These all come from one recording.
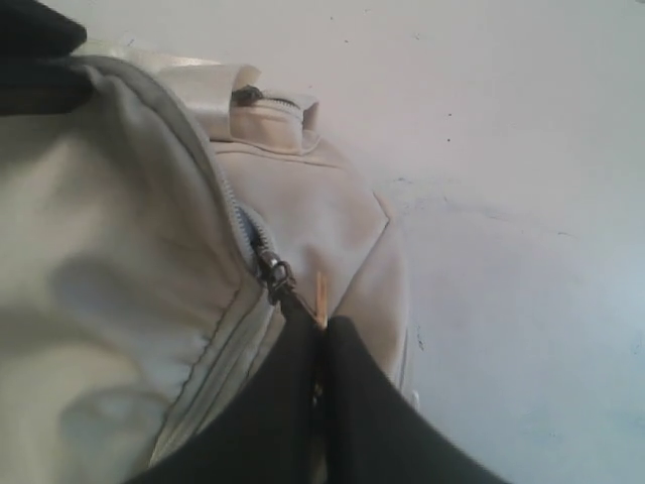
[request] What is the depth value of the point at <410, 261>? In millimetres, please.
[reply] around 357 mm
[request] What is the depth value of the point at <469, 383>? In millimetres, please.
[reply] around 333 mm
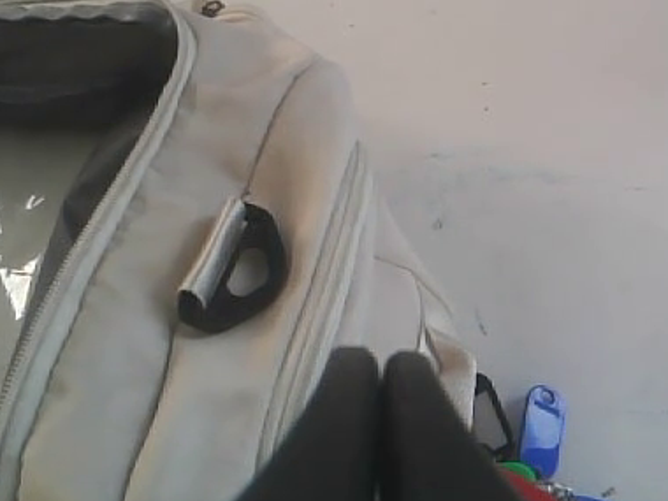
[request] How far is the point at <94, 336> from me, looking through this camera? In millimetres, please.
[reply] around 276 mm
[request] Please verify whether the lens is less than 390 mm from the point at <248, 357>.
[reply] yes
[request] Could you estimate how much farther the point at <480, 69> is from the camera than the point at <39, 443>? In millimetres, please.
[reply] around 315 mm
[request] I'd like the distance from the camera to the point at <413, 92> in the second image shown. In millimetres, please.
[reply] around 562 mm
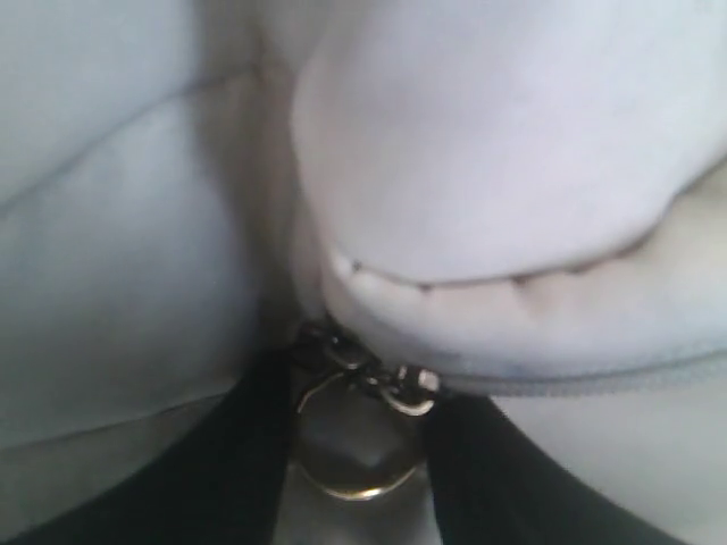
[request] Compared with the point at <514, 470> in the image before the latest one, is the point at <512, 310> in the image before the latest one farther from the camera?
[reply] yes
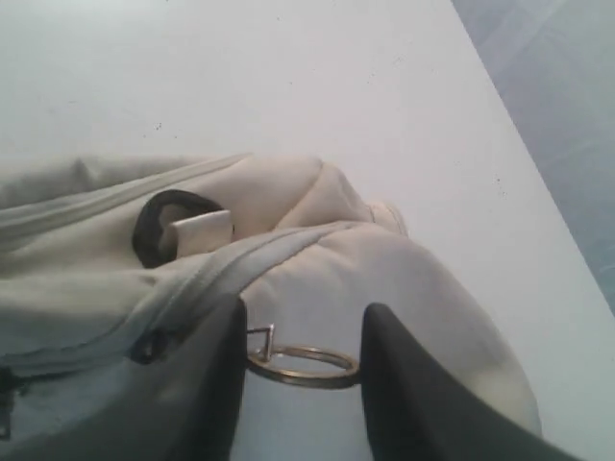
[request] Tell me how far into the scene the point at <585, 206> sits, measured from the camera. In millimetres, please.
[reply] around 556 mm
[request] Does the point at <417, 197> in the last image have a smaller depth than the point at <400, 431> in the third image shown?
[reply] no
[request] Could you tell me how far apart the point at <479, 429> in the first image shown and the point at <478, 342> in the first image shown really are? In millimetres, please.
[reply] around 55 mm
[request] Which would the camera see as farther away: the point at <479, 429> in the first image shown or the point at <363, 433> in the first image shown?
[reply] the point at <479, 429> in the first image shown
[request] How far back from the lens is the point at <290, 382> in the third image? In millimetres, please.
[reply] around 102 mm
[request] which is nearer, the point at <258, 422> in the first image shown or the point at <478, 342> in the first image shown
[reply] the point at <258, 422> in the first image shown
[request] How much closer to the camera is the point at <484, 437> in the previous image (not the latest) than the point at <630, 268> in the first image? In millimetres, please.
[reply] 280 mm
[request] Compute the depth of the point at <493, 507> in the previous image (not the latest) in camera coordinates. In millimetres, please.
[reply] around 69 mm
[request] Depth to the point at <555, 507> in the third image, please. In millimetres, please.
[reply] around 68 mm
